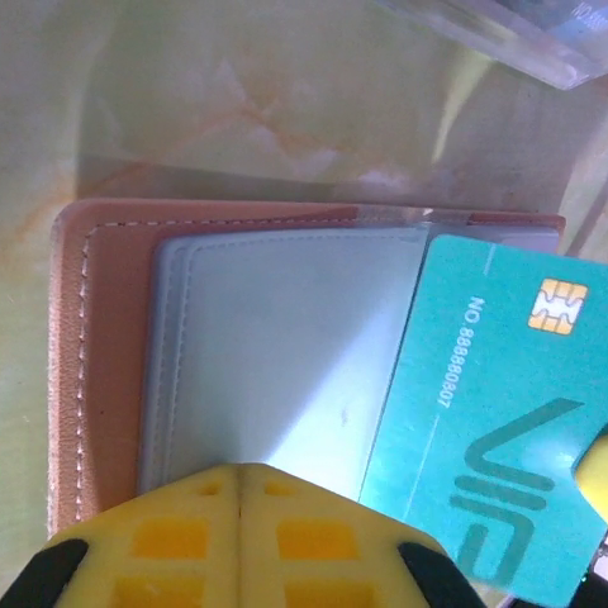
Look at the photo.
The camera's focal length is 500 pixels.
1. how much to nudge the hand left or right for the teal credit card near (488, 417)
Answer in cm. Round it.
6 centimetres to the right.
